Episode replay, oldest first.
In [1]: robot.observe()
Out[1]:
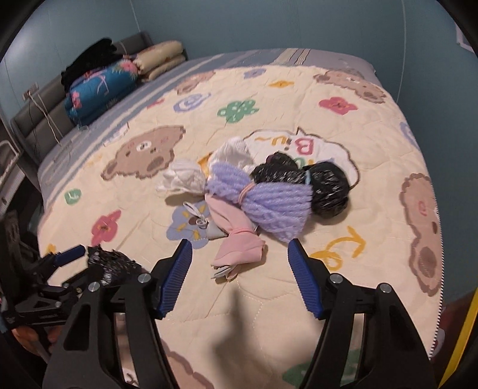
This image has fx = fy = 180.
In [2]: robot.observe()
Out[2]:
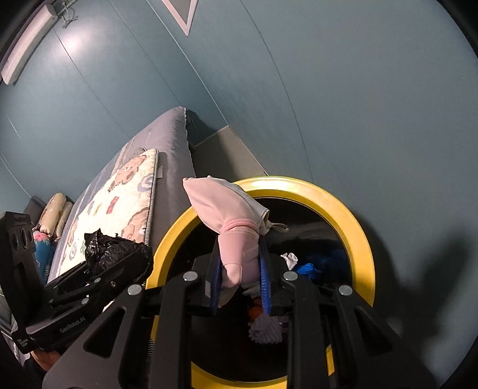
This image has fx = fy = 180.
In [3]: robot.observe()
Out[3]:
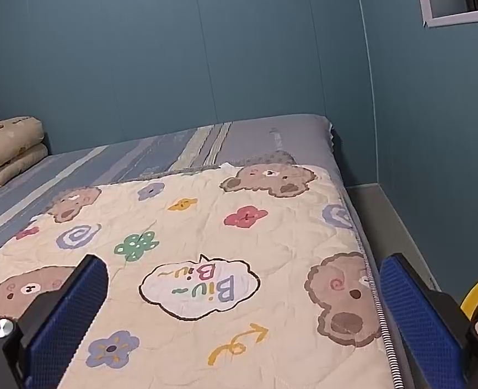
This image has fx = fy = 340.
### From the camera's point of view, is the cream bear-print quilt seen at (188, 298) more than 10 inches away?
Yep

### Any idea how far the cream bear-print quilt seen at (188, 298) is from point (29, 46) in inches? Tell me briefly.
About 86.6 inches apart.

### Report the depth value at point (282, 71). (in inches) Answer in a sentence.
The depth is 67.0 inches.

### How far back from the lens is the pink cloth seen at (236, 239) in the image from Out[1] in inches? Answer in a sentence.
It's roughly 7.1 inches from the lens.

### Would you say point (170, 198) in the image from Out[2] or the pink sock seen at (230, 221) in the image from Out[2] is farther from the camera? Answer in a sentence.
I'd go with point (170, 198) in the image from Out[2].

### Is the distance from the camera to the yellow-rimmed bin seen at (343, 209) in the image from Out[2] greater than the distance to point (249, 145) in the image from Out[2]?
Nope

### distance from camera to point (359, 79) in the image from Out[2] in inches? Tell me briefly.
About 4.0 inches.

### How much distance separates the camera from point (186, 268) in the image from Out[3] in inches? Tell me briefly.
Maybe 21.8 inches.

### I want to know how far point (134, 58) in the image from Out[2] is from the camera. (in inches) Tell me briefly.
Looks like 41.5 inches.

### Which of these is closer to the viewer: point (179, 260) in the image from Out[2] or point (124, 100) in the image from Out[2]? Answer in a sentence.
Point (179, 260) in the image from Out[2] is nearer the lens.

